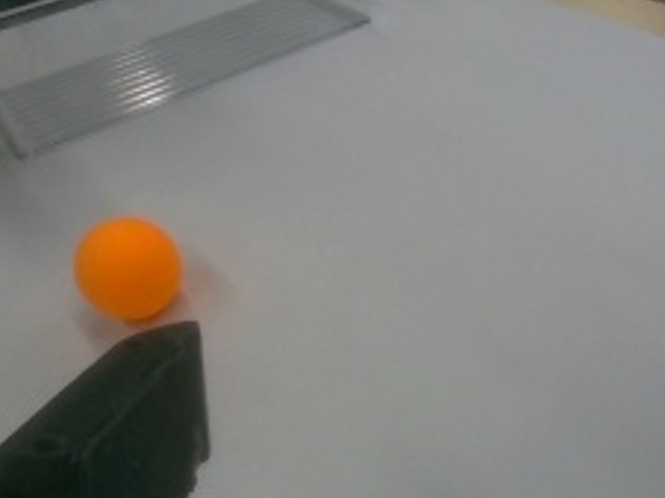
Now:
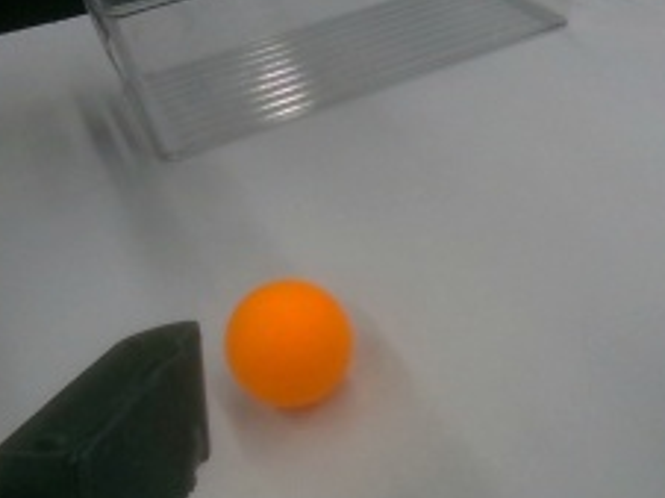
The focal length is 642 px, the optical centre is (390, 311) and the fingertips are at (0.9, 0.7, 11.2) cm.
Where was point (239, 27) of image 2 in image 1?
[77, 40]
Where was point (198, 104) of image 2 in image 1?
[49, 110]
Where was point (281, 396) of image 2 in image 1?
[122, 309]
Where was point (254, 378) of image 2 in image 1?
[100, 297]
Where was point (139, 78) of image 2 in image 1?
out of view
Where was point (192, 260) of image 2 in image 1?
[56, 238]
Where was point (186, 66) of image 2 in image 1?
[34, 79]
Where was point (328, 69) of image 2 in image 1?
[163, 72]
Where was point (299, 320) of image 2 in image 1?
[135, 249]
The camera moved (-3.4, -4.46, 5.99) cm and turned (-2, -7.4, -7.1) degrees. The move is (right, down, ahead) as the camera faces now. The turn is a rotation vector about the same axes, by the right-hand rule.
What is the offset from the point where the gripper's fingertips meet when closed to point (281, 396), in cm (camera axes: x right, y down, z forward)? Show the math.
Same point in image 1: (122, 309)
Lens distortion: small
With the camera's turn undone = (122, 309) rotated by (2, 7.4, 7.1) degrees = (218, 260)
Disparity in y = 260 - 396 = -136 px
Pixels from centre = 260 - 311 = -51 px
Depth = (focal length × move down - pixels from centre × move ahead) / disparity = (642 × (-4.46) - (-51) × 5.99) / (-136) = (-2863.32 - (-305.49)) / (-136) = -2557.83 / (-136) = 18.8 cm
Right of the camera = (x - centre x) × depth / focal length = (281 - 390) × 18.8 / 642 = -3.2 cm
Down from the camera = (y - centre y) × depth / focal length = (396 - 311) × 18.8 / 642 = 2.5 cm
Offset = (right, down, depth) - fingertips = (-3.2, 2.5, 18.8) - (0.9, 0.7, 11.2) = (-4.1, 1.8, 7.6) cm
Would closing now pinch that exact spot? no
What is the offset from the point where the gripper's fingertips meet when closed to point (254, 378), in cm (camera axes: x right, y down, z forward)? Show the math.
Same point in image 1: (100, 297)
Lens distortion: small
With the camera's turn undone = (100, 297) rotated by (2, 7.4, 7.1) degrees = (199, 247)
Disparity in y = 247 - 378 = -131 px
Pixels from centre = 247 - 311 = -64 px
Depth = (focal length × move down - pixels from centre × move ahead) / disparity = (642 × (-4.46) - (-64) × 5.99) / (-131) = (-2863.32 - (-383.36)) / (-131) = -2479.96 / (-131) = 18.9 cm
Right of the camera = (x - centre x) × depth / focal length = (254 - 390) × 18.9 / 642 = -4.0 cm
Down from the camera = (y - centre y) × depth / focal length = (378 - 311) × 18.9 / 642 = 2.0 cm
Offset = (right, down, depth) - fingertips = (-4.0, 2.0, 18.9) - (0.9, 0.7, 11.2) = (-4.9, 1.3, 7.7) cm
Would closing now pinch that exact spot? no
